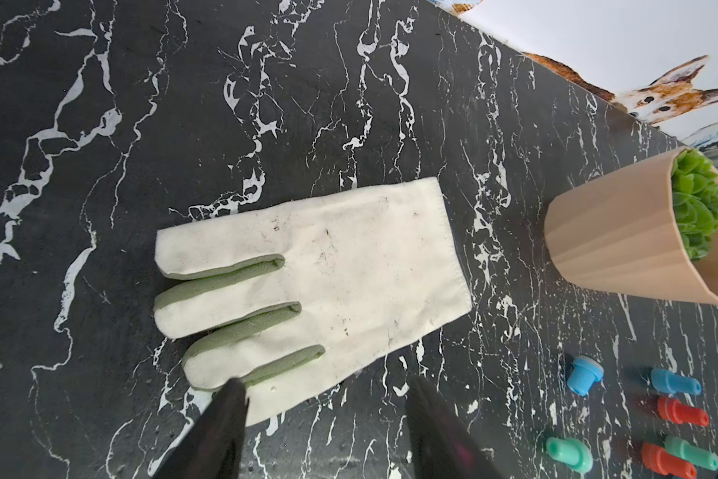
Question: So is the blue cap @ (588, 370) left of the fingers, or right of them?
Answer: For the blue cap @ (588, 370), it's right.

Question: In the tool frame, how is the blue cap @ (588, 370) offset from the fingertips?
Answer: Move the gripper 276 mm to the right, 208 mm down and 173 mm forward.

